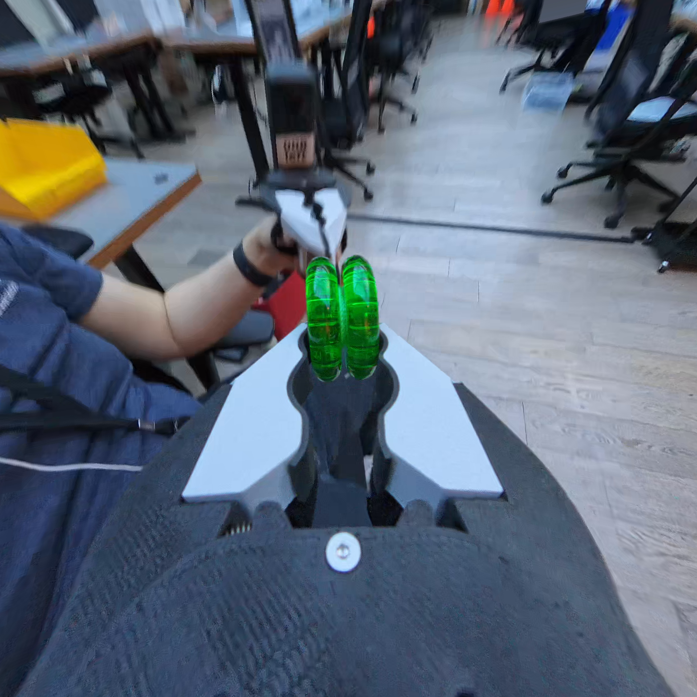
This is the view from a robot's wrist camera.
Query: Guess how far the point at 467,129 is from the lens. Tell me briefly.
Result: 2695 millimetres or so.
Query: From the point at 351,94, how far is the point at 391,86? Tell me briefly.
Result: ~2681 millimetres
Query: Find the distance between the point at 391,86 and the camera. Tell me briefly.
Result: About 3583 millimetres.
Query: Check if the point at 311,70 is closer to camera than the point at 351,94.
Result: Yes
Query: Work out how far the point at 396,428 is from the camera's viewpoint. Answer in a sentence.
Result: The depth is 78 millimetres.
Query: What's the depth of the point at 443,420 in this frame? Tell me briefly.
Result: Estimated at 81 millimetres.
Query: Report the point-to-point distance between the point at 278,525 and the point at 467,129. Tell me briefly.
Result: Estimated: 3524 millimetres.
